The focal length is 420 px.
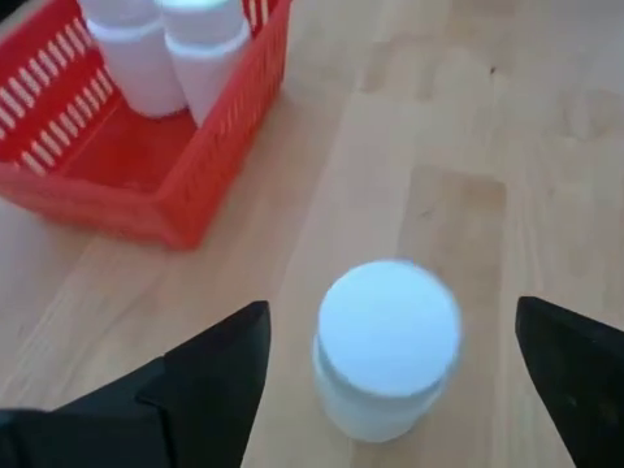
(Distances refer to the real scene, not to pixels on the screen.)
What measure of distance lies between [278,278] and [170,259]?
5.1 centimetres

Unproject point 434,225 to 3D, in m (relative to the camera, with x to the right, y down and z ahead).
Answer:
(0.059, -0.004, 0.199)

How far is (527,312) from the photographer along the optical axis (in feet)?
0.32

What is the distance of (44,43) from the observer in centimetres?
21.4

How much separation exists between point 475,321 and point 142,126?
20.2cm

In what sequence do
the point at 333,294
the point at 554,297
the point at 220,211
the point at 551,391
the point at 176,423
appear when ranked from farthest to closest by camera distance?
the point at 220,211 → the point at 554,297 → the point at 333,294 → the point at 551,391 → the point at 176,423

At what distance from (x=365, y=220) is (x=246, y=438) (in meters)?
0.13

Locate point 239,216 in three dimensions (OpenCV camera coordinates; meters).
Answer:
(-0.035, -0.009, 0.210)

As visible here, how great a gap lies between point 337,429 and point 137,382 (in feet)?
0.34

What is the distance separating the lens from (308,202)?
0.21 m

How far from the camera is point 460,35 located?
0.28m

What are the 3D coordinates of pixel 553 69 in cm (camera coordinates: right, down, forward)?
(15.5, -10.6, 25.7)

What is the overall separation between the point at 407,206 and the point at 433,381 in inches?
4.85

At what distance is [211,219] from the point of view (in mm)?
205

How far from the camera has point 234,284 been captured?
19.0 cm

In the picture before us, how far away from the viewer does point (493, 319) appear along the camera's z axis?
0.561 feet

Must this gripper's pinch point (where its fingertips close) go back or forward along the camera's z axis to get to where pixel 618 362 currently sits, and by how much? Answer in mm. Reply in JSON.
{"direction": "back", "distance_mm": 42}

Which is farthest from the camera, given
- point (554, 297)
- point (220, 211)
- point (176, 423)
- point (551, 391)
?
point (220, 211)

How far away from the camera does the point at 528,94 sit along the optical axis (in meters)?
0.25

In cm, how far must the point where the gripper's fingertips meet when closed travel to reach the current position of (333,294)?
1.6

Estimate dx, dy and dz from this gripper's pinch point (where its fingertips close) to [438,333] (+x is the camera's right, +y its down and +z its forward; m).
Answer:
(0.010, 0.004, -0.009)

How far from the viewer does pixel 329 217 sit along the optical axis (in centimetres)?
20.6

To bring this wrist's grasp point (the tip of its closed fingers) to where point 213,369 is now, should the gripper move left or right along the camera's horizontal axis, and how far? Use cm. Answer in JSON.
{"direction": "left", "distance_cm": 3.8}

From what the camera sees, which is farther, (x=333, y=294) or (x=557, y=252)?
(x=557, y=252)

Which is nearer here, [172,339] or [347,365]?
[347,365]

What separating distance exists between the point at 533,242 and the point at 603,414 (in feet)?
0.44

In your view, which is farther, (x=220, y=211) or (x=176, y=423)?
(x=220, y=211)
